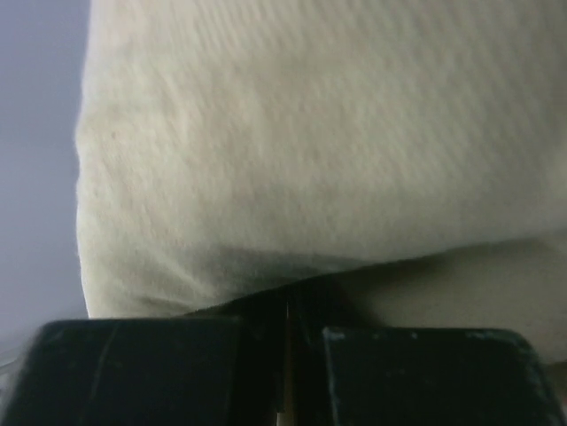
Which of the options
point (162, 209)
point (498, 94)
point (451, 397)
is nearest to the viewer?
point (451, 397)

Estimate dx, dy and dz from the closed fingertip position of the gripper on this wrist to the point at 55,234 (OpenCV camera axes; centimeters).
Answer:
(-41.0, 1.0, 45.4)

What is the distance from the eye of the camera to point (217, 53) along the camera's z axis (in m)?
0.073

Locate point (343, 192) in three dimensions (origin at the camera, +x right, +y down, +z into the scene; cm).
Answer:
(1.1, -0.6, 7.6)

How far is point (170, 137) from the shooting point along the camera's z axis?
8.0 cm

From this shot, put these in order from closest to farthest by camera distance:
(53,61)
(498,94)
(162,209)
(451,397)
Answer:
(451,397), (498,94), (162,209), (53,61)

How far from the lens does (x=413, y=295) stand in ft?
0.353

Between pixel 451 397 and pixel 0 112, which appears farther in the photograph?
pixel 0 112

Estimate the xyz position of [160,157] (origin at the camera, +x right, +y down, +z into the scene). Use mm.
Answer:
(-30, -14, 81)

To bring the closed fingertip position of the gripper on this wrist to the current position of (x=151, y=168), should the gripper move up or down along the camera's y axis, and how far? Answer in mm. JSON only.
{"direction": "up", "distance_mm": 30}

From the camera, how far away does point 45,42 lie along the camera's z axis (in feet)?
1.451

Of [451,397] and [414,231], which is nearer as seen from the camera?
[451,397]

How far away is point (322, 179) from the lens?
0.249 feet

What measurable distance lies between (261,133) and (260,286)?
4.0 cm

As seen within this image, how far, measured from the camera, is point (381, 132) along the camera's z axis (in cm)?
7.0

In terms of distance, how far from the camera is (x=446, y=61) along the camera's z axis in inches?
2.44

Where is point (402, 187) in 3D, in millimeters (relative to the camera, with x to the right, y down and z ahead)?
(24, -7, 74)

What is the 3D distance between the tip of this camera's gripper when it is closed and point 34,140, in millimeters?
530

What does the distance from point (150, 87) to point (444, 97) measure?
0.064 meters

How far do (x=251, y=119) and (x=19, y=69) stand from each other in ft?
1.758

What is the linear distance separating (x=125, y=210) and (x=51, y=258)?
26.38 inches

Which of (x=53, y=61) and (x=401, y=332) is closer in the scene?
(x=401, y=332)

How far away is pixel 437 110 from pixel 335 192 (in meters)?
0.026

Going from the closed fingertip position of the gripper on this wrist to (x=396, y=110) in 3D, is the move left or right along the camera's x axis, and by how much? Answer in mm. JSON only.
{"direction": "right", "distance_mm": 22}

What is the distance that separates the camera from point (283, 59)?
6.9 cm

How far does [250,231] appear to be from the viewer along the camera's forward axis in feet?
0.271
